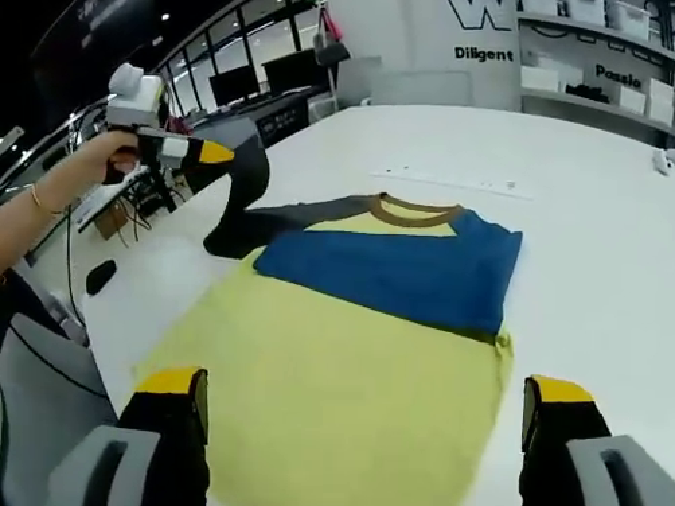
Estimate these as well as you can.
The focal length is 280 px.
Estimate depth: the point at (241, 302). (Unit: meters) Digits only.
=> 0.332
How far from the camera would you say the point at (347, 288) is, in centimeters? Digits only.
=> 30.8
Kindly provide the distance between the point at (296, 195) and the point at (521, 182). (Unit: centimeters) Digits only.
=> 40.9
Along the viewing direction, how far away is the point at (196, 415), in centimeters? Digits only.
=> 8.0
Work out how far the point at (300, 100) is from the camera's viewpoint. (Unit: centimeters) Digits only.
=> 223.7
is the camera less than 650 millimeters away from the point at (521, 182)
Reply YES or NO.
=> YES
